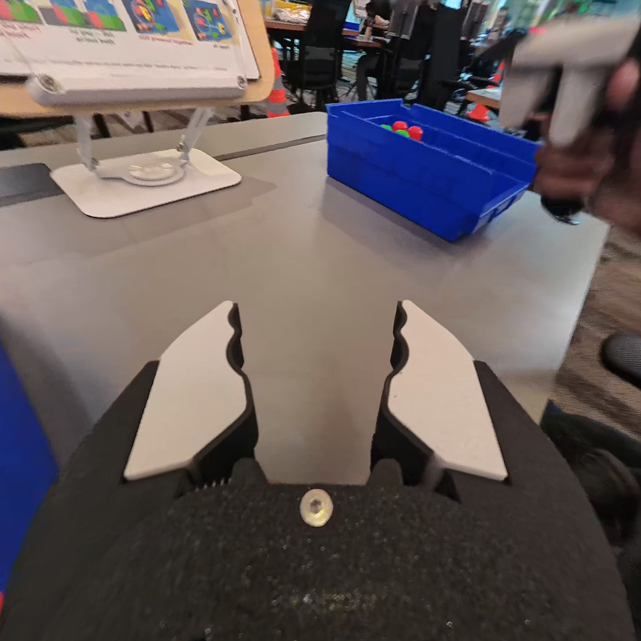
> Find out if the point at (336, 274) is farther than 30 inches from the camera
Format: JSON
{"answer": false}
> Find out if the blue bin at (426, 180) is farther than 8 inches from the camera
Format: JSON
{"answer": true}
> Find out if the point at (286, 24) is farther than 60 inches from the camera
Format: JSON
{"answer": true}
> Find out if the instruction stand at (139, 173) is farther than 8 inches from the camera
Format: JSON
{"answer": true}
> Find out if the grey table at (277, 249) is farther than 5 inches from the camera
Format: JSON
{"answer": true}
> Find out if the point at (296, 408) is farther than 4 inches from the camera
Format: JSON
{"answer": true}
